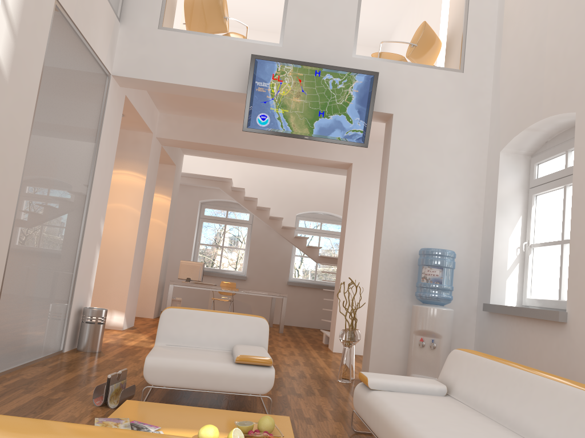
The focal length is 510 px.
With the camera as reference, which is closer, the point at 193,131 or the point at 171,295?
the point at 193,131

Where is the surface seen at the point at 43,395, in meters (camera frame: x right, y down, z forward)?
(-1.73, 1.23, 3.51)

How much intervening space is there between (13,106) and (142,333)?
445 centimetres

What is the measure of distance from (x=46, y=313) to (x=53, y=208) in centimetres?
98

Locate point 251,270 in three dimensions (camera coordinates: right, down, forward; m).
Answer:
(-0.95, 1.20, 11.75)

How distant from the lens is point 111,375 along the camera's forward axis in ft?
11.2

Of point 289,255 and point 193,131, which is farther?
point 289,255

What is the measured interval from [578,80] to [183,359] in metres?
3.82

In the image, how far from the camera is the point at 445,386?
3313mm

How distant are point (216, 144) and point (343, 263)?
9.00 feet

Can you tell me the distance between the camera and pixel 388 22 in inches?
231

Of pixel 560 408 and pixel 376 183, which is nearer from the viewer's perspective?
pixel 560 408

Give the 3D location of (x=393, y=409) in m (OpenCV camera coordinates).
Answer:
(0.56, 1.04, 2.78)

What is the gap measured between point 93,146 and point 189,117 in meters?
2.87

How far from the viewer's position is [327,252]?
46.1 feet

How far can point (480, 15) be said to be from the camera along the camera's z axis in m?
5.94

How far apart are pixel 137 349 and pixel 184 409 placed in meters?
3.15

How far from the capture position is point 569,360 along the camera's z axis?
3.83 m

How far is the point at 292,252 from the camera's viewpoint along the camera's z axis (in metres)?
12.2

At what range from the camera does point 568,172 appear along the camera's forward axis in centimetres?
469

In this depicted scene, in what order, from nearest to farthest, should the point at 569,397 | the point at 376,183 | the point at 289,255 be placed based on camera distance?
the point at 569,397, the point at 376,183, the point at 289,255

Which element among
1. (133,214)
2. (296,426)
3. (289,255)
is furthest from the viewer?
(289,255)

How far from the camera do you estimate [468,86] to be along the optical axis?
5.82m
